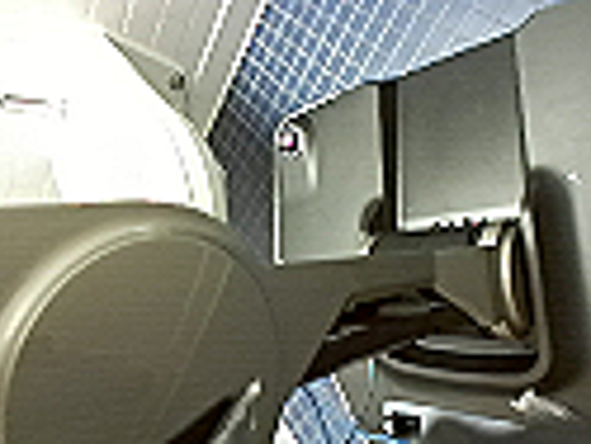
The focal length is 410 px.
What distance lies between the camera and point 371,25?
3.056 ft

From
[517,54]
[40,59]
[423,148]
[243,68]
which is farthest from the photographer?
[243,68]

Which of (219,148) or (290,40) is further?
(219,148)

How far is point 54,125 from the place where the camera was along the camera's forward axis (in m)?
1.067

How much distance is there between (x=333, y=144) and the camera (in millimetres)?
658

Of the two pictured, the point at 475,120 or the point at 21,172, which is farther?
the point at 21,172

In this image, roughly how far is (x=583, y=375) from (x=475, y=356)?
109 mm

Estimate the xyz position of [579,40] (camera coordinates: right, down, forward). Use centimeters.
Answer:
(29.5, -19.0, 41.5)

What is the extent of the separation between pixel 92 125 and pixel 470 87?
78.9cm

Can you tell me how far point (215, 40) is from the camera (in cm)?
119.3

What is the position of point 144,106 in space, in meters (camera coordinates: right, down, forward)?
(-0.279, -0.215, 0.779)

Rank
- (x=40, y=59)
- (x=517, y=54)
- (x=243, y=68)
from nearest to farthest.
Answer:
(x=517, y=54) → (x=40, y=59) → (x=243, y=68)

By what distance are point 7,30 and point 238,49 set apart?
573 mm

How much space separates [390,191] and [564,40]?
0.893 feet

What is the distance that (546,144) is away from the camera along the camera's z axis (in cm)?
43.4

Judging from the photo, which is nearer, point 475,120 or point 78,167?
point 475,120

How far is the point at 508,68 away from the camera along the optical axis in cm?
50.2

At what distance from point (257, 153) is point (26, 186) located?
0.653 meters

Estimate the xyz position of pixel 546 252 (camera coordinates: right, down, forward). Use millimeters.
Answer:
(272, 33, 434)

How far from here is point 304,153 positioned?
0.696m

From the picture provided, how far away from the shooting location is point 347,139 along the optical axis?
63.8 cm

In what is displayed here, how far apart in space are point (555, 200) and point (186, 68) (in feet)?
3.501

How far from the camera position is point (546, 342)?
1.367 feet
